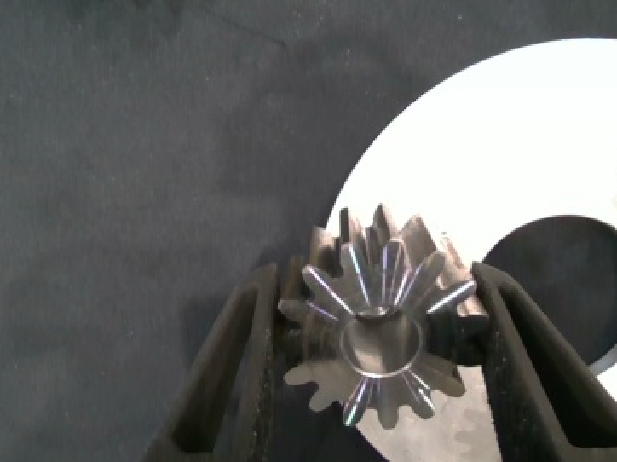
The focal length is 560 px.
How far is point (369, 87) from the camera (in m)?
0.150
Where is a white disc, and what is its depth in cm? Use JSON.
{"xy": [501, 155], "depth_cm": 14.4}
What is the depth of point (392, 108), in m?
0.150
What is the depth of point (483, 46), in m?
0.144
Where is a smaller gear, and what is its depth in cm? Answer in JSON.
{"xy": [372, 367], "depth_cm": 10.9}
